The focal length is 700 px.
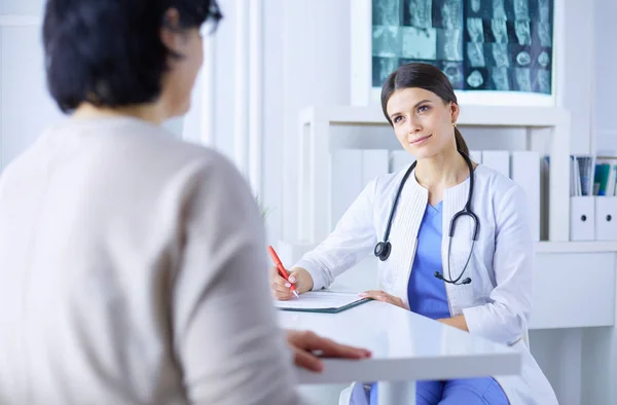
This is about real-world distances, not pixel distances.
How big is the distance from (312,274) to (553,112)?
1.43m

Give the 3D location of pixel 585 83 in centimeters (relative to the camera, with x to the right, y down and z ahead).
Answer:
(117, -50, 296)

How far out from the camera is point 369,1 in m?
2.72

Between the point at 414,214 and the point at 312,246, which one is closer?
the point at 414,214

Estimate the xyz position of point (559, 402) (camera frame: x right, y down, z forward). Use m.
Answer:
(1.06, 0.85, 2.97)

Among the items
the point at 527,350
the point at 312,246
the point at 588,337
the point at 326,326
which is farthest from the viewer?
the point at 588,337

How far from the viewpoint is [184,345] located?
0.58 meters

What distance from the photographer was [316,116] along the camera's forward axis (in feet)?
8.28

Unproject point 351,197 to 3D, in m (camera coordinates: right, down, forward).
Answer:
(0.15, -0.02, 2.55)

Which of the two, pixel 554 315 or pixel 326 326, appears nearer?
pixel 326 326

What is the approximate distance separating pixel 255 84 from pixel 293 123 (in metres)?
0.21

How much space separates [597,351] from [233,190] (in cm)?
262

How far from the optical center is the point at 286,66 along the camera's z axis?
9.07 ft

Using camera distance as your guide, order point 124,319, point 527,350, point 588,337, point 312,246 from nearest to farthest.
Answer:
1. point 124,319
2. point 527,350
3. point 312,246
4. point 588,337

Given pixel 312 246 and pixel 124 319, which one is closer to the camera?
pixel 124 319

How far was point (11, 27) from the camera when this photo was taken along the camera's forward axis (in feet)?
8.66

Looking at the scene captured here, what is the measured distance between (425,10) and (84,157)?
2.38 m

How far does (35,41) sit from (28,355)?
2295 mm

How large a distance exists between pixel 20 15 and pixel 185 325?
2.42m

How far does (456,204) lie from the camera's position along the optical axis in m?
1.81

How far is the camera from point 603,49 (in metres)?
2.98

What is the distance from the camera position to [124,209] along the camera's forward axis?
0.59m

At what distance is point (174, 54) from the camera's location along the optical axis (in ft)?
2.16
